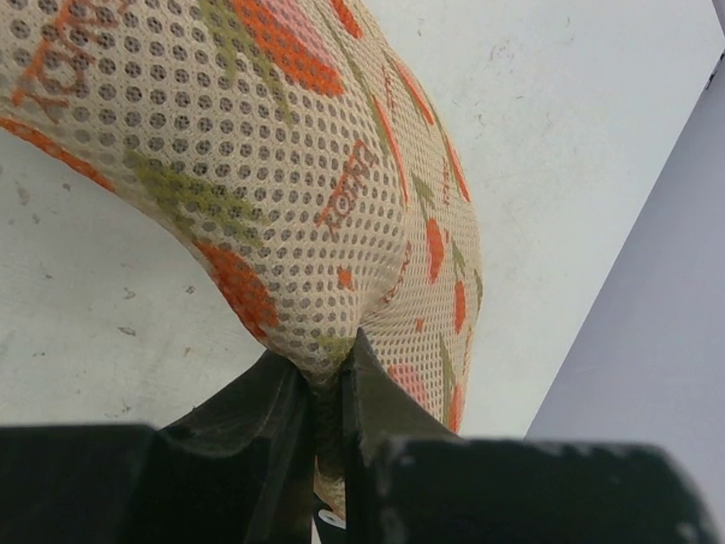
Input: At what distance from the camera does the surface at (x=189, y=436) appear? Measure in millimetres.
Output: 69
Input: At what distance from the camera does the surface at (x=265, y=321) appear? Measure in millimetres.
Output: 95
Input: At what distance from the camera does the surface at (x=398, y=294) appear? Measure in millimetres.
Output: 153
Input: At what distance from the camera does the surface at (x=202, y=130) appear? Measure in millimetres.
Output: 78
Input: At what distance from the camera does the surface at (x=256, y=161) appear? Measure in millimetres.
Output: 85
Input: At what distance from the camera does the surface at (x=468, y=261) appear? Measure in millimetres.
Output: 227
